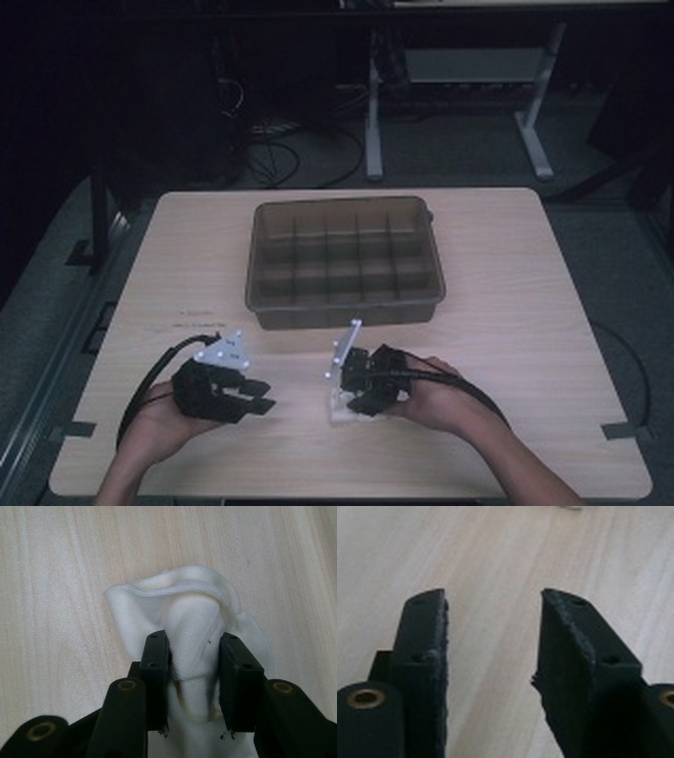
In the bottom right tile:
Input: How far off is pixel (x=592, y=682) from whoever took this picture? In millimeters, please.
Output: 79mm
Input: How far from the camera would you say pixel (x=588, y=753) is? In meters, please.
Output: 0.083m
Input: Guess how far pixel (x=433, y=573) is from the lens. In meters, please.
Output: 0.166m
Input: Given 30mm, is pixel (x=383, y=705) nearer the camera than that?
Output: No
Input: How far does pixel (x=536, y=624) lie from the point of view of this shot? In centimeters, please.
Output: 16.9cm
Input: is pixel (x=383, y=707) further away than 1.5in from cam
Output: Yes
